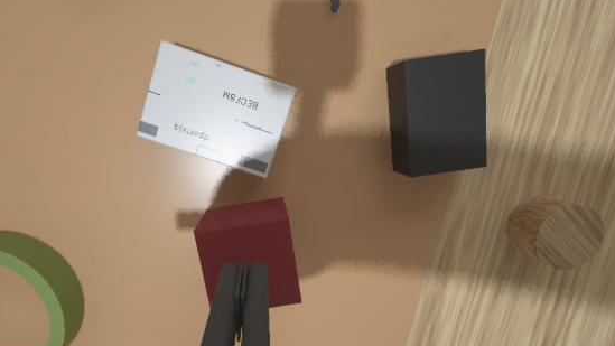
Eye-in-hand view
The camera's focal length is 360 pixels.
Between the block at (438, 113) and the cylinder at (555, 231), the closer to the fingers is the block.
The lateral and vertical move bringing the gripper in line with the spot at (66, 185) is eleven centimetres left and three centimetres up.
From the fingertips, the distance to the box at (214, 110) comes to nine centimetres.
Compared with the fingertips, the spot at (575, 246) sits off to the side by nineteen centimetres right.
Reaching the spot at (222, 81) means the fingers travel one centimetre left, nine centimetres up and four centimetres forward.
